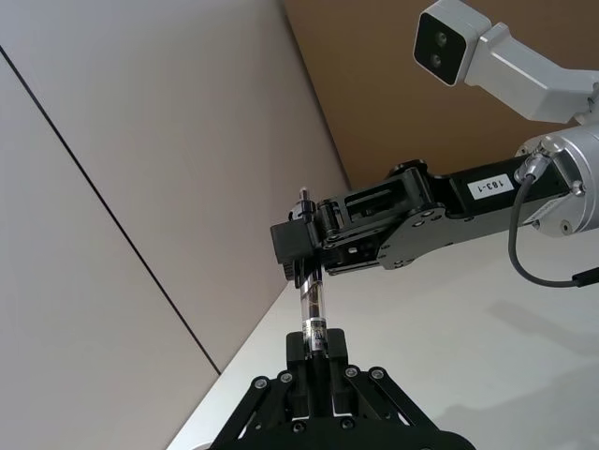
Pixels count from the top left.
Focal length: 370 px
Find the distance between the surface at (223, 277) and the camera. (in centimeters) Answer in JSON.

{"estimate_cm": 59.0}

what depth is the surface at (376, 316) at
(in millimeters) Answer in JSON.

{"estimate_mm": 550}

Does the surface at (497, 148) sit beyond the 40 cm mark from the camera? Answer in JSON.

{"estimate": true}

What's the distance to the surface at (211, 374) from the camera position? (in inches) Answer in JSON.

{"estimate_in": 21.6}

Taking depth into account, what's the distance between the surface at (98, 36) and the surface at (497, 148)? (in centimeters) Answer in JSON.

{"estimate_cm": 68.3}

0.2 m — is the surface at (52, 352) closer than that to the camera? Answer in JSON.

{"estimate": false}

